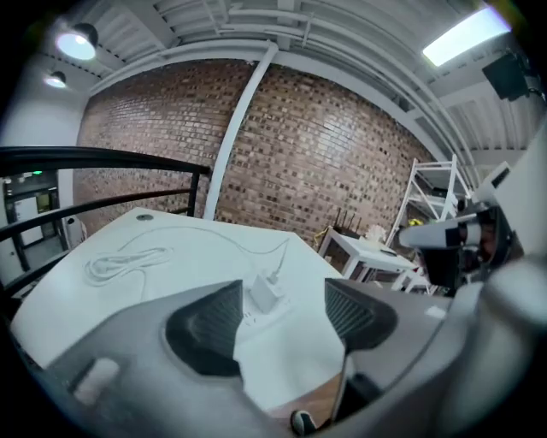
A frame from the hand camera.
### How big is the depth gap between pixel column 178, row 199 and pixel column 270, row 98, in millimetres?
About 212 mm.

### How far is pixel column 270, row 98 from pixel column 331, row 331, in millimetres?
1626 mm

### Less than 540 mm from the camera: is that where pixel column 197, row 268 is? True or false?
True

### So how far away from us is pixel column 262, row 111 in this picture, in millimetres?
Roughly 1037 mm.

### For this image, determine the depth of pixel column 324, row 128. Give it in millimetres.
1085 mm or so.

### Give me the depth of pixel column 331, row 331. Give it in millimetres.
It's about 198 mm away.

